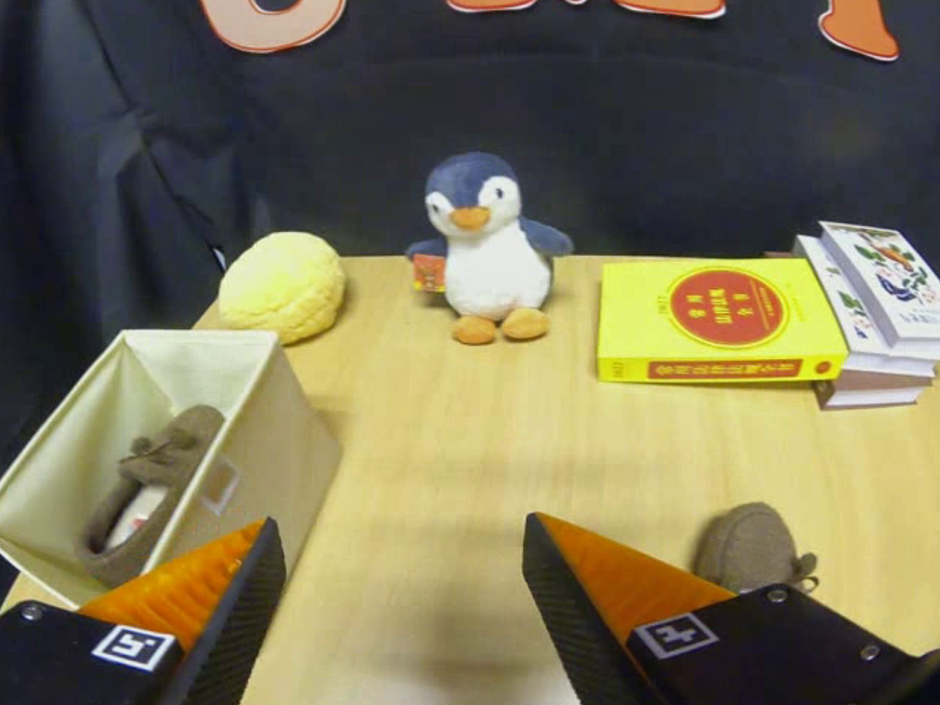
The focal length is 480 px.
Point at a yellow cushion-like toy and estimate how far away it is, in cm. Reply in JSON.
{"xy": [284, 283], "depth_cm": 53.8}
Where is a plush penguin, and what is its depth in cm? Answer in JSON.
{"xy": [494, 249], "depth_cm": 48.5}
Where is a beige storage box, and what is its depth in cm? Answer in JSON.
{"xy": [166, 371], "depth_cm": 41.4}
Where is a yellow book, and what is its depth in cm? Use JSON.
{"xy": [711, 319], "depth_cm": 40.8}
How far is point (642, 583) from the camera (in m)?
0.090
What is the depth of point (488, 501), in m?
0.374
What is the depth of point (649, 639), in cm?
6.3
